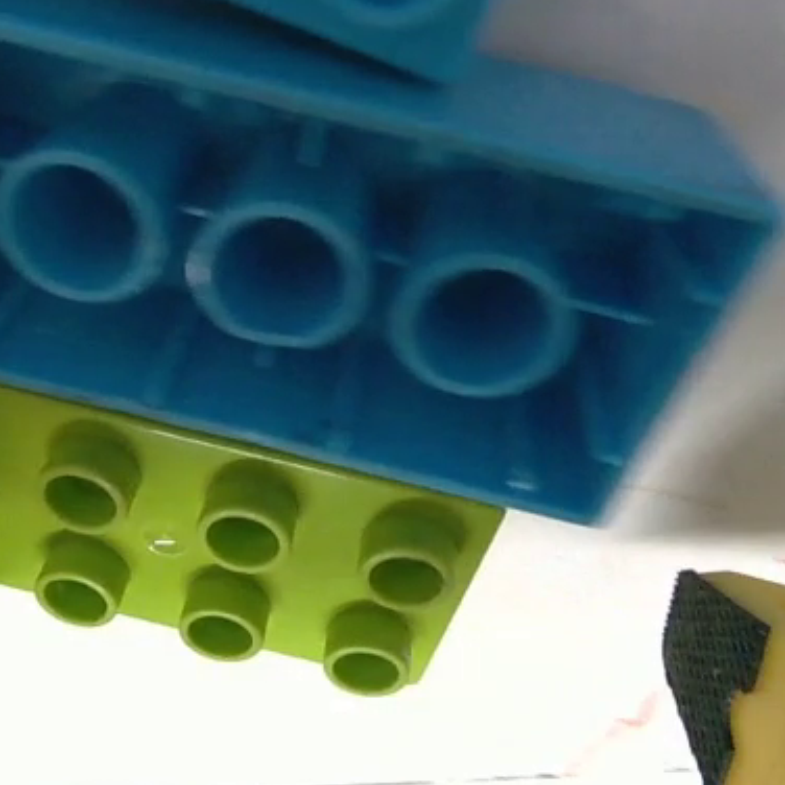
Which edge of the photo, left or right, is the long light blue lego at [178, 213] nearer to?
Left
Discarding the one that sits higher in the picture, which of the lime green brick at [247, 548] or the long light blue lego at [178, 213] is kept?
The lime green brick
